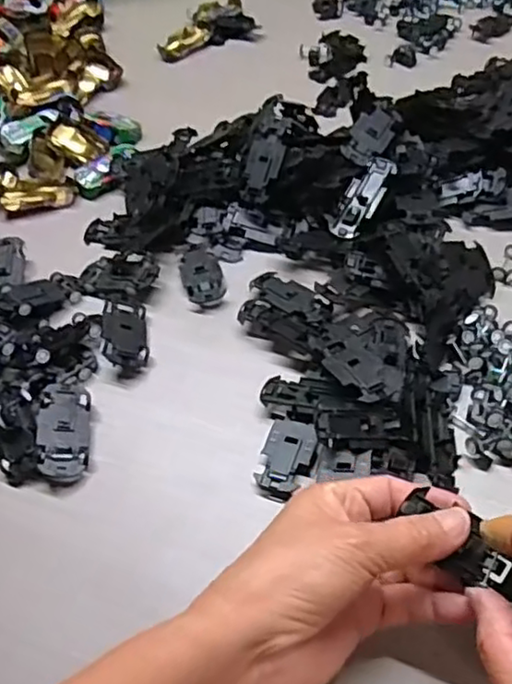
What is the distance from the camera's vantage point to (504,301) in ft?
1.476

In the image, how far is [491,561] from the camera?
0.948ft

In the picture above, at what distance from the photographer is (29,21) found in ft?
2.515

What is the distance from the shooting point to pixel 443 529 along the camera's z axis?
0.283m

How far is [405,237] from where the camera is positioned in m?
0.452

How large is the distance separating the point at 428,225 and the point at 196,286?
17.1 centimetres

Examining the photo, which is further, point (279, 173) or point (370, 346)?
point (279, 173)

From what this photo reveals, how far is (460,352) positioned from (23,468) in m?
0.282

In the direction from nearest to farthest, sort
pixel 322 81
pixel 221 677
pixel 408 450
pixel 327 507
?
1. pixel 221 677
2. pixel 327 507
3. pixel 408 450
4. pixel 322 81

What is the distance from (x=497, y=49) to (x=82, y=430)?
55.1cm

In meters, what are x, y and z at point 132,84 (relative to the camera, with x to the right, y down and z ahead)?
(-0.126, -0.265, 0.708)

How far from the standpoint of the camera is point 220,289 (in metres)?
0.484

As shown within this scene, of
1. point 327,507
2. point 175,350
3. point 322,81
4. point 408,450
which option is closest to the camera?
point 327,507

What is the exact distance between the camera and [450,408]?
39.0cm

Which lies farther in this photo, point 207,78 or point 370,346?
point 207,78

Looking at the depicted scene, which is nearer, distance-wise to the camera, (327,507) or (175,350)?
(327,507)

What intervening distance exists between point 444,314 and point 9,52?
53.9cm

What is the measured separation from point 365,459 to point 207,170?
0.908 ft

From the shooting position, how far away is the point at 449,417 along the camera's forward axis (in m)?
0.390

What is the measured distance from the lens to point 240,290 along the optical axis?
1.580 feet

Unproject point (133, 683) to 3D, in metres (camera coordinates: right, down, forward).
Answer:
(-0.046, 0.128, 0.241)

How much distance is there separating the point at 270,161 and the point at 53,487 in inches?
10.88

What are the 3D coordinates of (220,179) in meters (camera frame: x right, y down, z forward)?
(-0.027, -0.126, 0.524)
